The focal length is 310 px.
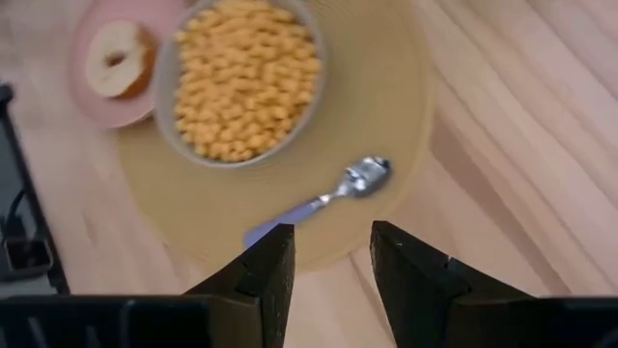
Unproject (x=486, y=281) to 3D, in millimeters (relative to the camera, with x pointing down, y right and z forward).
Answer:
(22, 37, 64)

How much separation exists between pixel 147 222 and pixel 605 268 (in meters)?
0.439

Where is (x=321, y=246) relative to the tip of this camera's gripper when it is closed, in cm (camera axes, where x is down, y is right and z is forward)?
(5.0, 0.5, 19.6)

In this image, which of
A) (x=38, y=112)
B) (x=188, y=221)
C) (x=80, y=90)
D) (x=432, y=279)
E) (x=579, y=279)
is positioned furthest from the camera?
(x=38, y=112)

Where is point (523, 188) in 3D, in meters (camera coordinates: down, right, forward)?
(0.011, 0.186, 0.265)

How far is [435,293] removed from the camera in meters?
0.066

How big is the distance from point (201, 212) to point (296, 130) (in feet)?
0.527

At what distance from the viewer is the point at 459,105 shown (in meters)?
0.287

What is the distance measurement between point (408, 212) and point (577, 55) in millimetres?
195

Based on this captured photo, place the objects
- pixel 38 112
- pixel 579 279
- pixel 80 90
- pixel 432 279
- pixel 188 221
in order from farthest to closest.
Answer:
pixel 38 112 > pixel 80 90 > pixel 188 221 > pixel 579 279 > pixel 432 279

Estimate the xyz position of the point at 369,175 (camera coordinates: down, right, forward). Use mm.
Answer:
(0, 58, 286)

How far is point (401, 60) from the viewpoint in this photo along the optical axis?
30.6cm

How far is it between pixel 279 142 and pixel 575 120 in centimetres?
24.9

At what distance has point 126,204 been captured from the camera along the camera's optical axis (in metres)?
0.380

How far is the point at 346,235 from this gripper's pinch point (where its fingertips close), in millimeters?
196

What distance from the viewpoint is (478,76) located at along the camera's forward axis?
11.23 inches

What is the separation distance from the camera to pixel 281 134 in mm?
269

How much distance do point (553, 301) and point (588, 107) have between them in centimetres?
30.9

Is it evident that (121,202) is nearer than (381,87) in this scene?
No

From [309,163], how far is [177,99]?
0.149 meters

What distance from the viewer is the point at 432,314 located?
0.068m

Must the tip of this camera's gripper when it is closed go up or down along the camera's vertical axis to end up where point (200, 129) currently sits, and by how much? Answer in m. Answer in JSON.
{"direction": "up", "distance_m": 0.061}

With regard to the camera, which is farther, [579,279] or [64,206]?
[64,206]

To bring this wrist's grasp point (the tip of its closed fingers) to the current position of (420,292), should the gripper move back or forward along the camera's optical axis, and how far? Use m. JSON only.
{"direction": "back", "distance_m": 0.036}

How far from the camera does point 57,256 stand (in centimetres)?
39.9

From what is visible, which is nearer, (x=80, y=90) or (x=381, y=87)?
(x=381, y=87)

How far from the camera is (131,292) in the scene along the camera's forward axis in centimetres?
36.2
